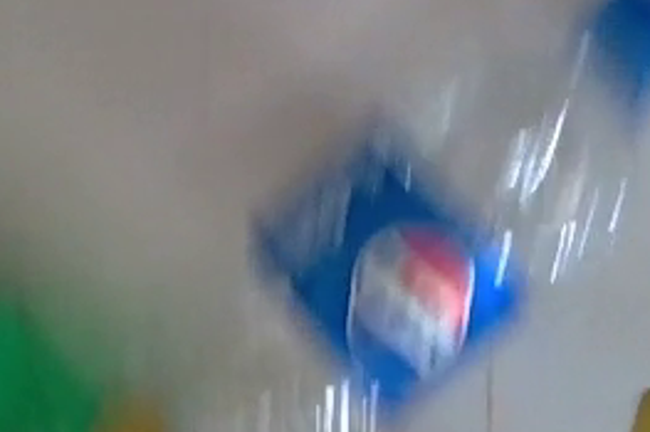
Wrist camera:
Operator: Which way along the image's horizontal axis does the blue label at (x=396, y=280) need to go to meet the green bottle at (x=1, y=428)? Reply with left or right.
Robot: left
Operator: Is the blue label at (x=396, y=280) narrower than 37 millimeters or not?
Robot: nope
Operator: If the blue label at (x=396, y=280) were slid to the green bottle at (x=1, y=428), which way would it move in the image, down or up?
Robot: down
